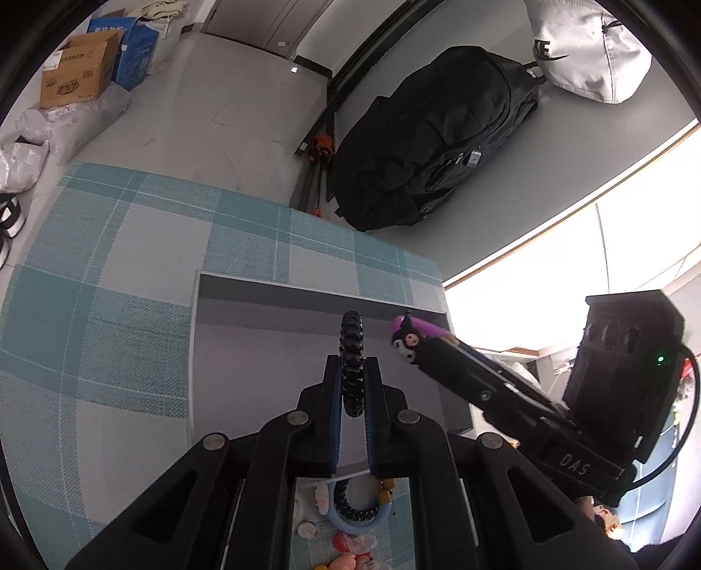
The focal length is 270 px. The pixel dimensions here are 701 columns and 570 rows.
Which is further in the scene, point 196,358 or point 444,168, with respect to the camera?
point 444,168

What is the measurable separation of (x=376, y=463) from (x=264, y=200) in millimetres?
232

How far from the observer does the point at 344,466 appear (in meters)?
0.16

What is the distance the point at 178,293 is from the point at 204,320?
29 millimetres

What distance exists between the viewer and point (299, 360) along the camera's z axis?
7.22 inches

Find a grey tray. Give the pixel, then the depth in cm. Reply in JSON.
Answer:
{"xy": [263, 351], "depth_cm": 17.0}

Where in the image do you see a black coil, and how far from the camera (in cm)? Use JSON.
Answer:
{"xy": [357, 511], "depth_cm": 14.8}

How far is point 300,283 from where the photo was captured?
218 mm

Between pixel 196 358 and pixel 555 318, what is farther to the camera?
pixel 555 318

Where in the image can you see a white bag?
[587,48]

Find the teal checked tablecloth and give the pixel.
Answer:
(110, 285)

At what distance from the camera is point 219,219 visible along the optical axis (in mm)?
194

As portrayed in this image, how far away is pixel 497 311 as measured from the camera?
23.92 inches

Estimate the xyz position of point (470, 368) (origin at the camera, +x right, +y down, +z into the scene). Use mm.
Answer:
(55, 32, 112)

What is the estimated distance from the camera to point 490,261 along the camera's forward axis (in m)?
0.40

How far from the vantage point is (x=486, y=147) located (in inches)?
13.72

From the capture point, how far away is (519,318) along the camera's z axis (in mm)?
683

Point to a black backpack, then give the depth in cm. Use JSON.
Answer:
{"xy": [438, 145], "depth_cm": 35.4}

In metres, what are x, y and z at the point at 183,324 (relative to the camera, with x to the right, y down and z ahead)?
(-0.105, 0.016, 0.147)

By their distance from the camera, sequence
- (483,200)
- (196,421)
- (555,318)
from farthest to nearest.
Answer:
(555,318), (483,200), (196,421)

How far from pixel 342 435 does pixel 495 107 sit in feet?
1.45

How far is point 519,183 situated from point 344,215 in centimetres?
34.2

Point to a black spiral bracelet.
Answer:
[352,333]
